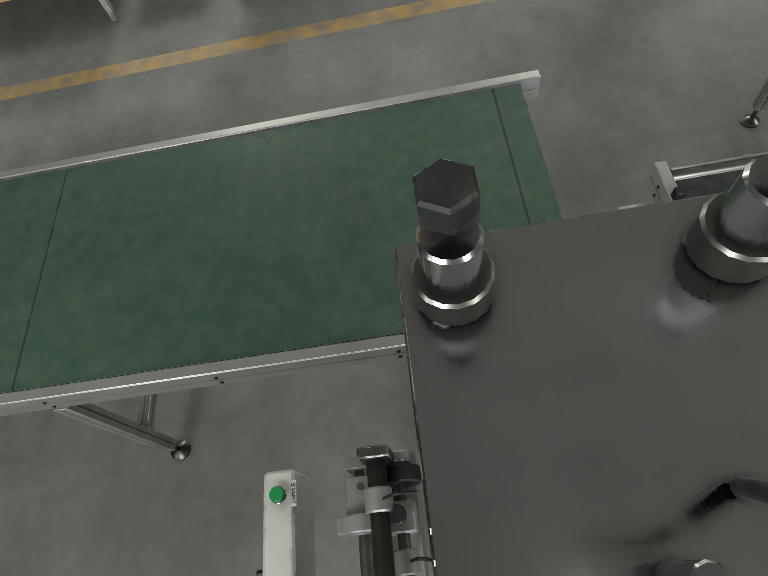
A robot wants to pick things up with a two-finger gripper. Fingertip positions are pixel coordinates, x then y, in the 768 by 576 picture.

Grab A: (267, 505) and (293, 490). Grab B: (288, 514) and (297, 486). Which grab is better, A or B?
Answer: A

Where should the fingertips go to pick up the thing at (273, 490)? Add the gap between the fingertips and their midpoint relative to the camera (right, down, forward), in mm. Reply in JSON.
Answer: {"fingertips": [[274, 508], [284, 481]], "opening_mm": 55, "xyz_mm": [-220, 435, 1108]}

